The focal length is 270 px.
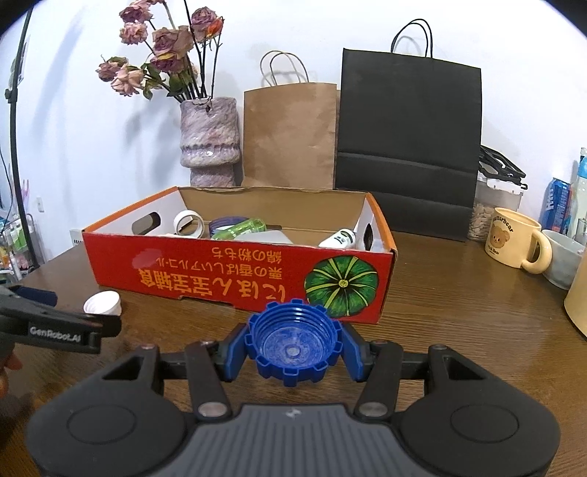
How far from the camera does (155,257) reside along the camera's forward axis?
23.4cm

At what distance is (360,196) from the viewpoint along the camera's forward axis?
0.399m

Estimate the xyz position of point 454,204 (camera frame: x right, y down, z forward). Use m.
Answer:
(0.280, -0.106, 0.410)

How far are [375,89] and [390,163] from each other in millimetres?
135

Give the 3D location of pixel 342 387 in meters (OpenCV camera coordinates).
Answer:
(0.033, 0.085, 0.173)

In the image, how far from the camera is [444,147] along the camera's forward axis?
37.8cm

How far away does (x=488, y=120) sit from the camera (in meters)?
0.409

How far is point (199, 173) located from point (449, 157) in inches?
19.27

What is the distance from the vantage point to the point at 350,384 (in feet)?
0.572

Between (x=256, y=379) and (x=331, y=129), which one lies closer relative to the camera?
(x=256, y=379)

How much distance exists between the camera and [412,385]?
165mm

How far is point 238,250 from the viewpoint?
0.215m

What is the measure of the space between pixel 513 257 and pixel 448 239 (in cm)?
13.0

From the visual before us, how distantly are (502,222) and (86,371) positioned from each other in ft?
1.823

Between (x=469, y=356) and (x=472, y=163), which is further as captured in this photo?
(x=472, y=163)

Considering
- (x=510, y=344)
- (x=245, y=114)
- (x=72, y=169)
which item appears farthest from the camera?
(x=72, y=169)

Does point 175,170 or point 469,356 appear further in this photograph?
point 175,170

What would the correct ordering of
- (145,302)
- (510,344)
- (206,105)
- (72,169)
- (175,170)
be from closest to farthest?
(510,344), (145,302), (206,105), (175,170), (72,169)

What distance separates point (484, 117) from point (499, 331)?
1.537 ft

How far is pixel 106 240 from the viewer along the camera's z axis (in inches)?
9.29

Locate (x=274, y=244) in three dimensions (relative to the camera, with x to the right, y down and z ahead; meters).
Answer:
(-0.016, -0.016, 0.210)

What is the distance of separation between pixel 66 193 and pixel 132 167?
1.779ft

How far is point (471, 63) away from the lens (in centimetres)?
36.1
